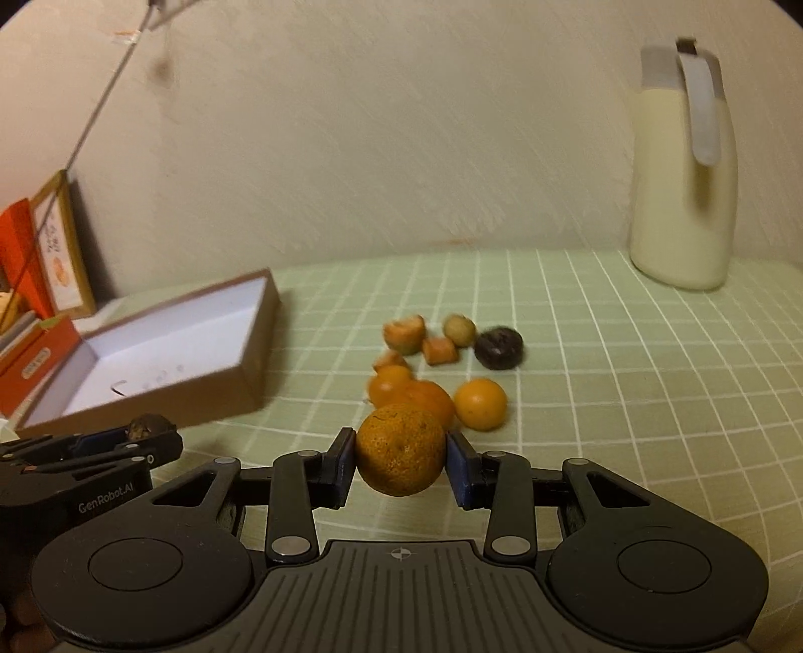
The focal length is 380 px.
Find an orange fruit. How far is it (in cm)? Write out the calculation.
Location: (481, 400)
Edges: (454, 404), (507, 404)
Size in pixels = 507 - 454 = 53 px
True size ≈ 3.3 cm
Depth = focal length × true size / size in pixels = 380 × 3.3 / 53 = 23.7 cm
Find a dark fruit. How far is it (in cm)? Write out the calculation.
Location: (500, 345)
Edges: (474, 348), (523, 348)
Size in pixels = 523 - 474 = 49 px
True size ≈ 3.8 cm
Depth = focal length × true size / size in pixels = 380 × 3.8 / 49 = 29.5 cm
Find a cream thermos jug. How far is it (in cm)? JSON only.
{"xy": [684, 159], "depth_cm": 25.2}
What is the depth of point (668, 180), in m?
0.28
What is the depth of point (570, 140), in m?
0.39
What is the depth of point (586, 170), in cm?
40.4
